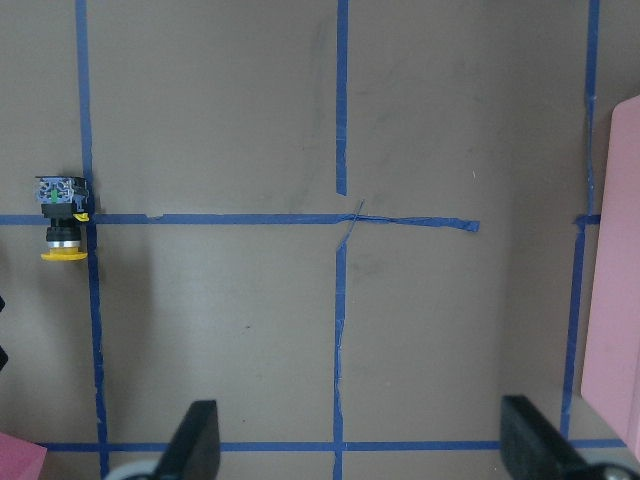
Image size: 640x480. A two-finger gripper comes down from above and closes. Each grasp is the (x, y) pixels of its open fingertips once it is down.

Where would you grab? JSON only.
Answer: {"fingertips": [[28, 206], [113, 231]]}

